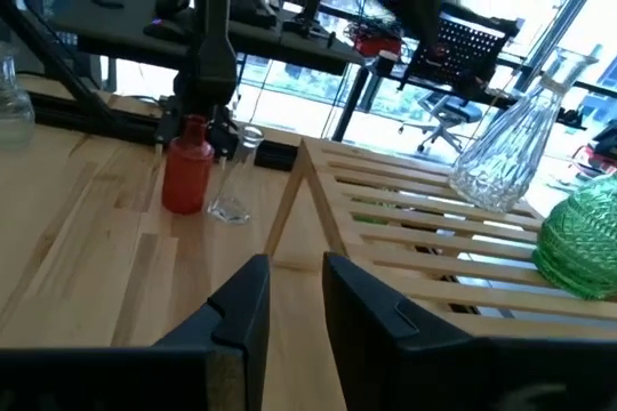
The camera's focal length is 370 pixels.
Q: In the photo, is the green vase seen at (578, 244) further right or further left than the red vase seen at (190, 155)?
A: Right
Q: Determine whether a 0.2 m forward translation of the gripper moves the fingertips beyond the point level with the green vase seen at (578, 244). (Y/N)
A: Y
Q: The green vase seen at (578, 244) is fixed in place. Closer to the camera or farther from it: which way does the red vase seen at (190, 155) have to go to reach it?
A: Closer
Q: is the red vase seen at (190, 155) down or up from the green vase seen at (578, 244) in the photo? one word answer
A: Up
